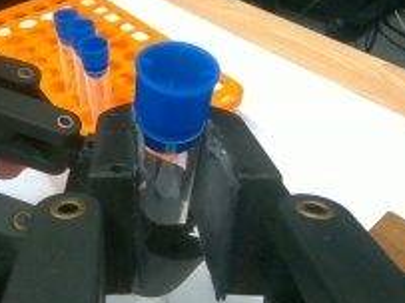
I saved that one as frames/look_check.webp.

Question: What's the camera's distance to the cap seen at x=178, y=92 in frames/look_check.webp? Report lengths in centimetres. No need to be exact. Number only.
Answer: 7

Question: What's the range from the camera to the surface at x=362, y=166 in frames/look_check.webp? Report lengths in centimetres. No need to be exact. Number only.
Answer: 34

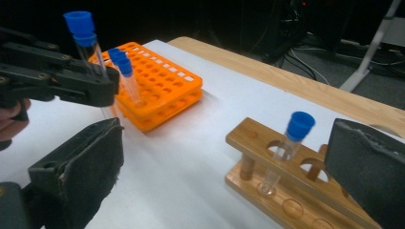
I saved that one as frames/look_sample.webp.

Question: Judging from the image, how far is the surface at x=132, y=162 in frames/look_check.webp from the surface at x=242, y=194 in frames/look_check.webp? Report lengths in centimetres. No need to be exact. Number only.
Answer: 2

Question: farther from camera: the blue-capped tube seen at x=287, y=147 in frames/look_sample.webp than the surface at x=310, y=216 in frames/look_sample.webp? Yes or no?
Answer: no

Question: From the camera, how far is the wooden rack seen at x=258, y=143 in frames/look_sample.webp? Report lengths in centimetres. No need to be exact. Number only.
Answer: 18

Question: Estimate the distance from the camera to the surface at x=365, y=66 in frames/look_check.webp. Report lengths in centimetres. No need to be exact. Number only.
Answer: 46

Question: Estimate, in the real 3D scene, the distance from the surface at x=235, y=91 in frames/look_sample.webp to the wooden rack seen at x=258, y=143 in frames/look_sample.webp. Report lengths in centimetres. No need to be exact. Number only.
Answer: 21

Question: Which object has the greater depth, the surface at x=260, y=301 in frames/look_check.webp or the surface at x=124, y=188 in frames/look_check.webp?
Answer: surface at x=260, y=301 in frames/look_check.webp

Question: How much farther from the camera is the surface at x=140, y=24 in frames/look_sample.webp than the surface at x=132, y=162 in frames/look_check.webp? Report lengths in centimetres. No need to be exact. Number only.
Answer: 117

